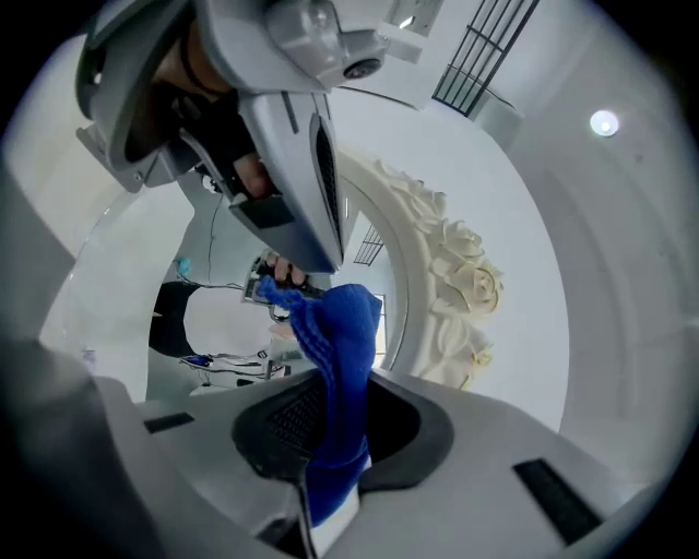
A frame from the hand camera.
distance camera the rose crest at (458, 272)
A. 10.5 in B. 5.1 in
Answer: B. 5.1 in
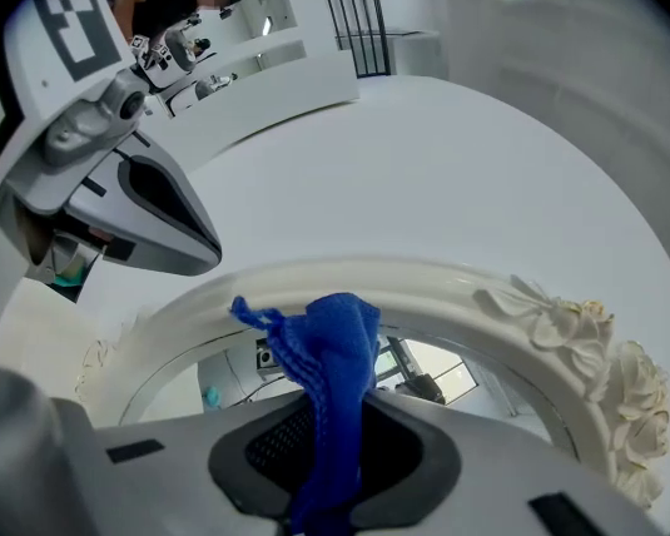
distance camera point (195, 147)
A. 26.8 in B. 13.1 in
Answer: A. 26.8 in
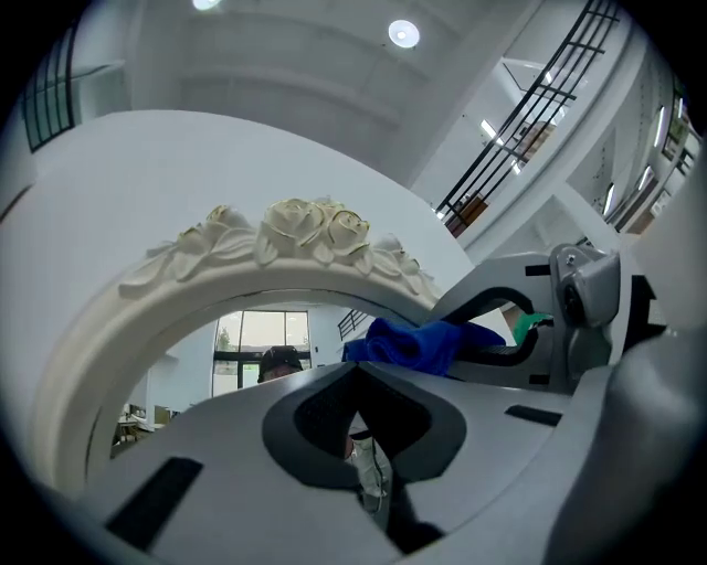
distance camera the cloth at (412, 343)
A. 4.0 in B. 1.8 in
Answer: A. 4.0 in
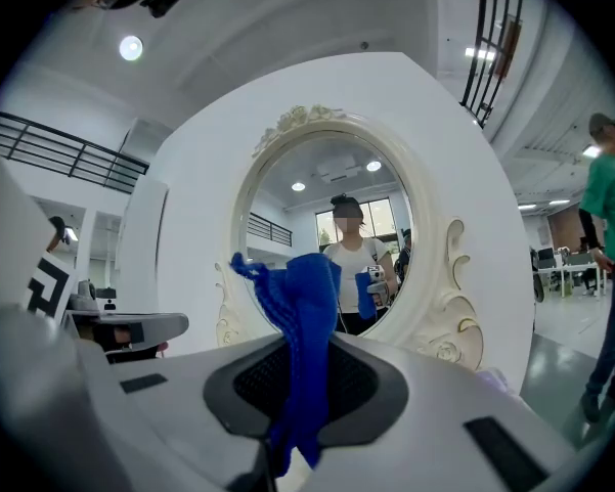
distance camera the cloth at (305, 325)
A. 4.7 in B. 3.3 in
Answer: B. 3.3 in
